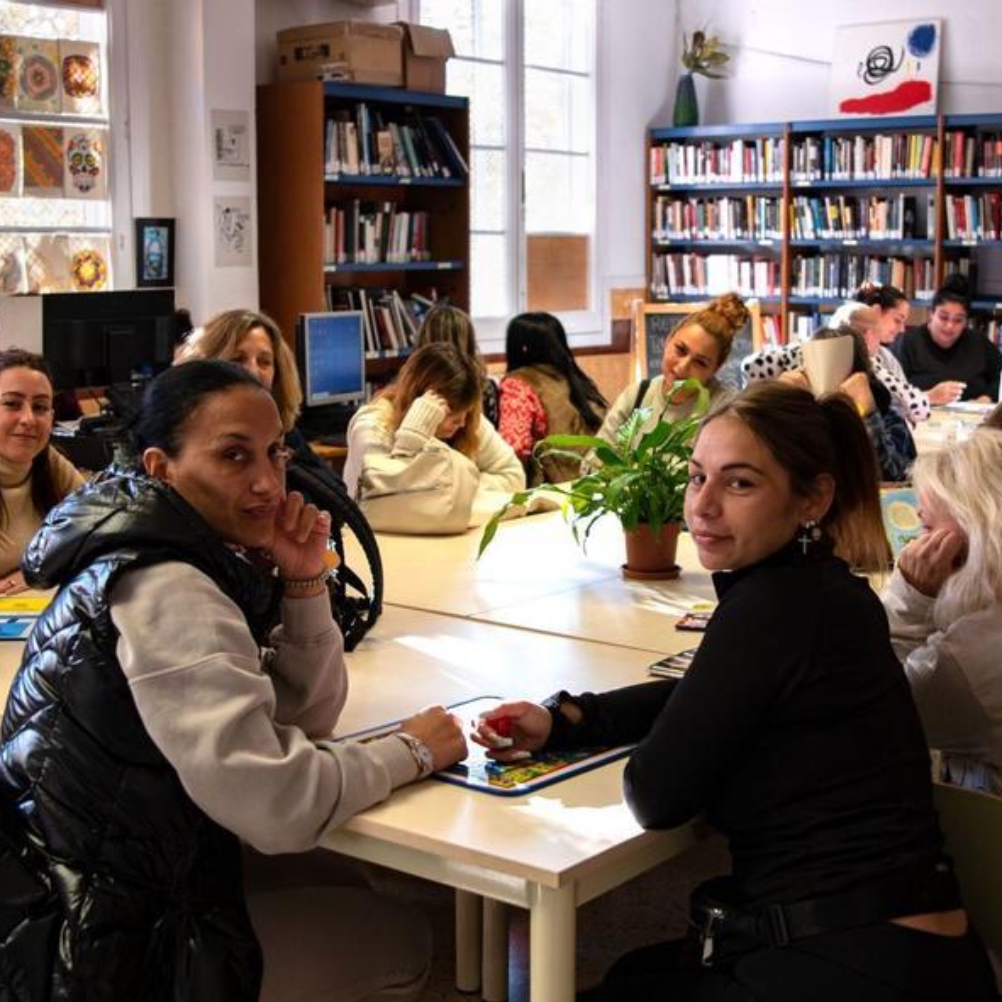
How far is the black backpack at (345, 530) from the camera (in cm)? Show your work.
Endpoints: (298, 455), (362, 641)
True size ≈ 33.2 cm
Apparent size = √((362 - 298)² + (641 - 455)²) = 197 px
Focal length ≈ 1700 px
Depth = focal length · true size / apparent size = 1700 · 33.2 / 197 = 286.5 cm
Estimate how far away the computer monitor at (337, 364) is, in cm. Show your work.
Endpoints: (333, 311), (333, 405)
True size ≈ 35.0 cm
Apparent size = 405 - 311 = 94 px
Depth = focal length · true size / apparent size = 1700 · 35.0 / 94 = 633.0 cm
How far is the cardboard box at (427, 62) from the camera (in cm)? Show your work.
Endpoints: (426, 25), (426, 92)
True size ≈ 30.5 cm
Apparent size = 92 - 25 = 67 px
Depth = focal length · true size / apparent size = 1700 · 30.5 / 67 = 773.9 cm
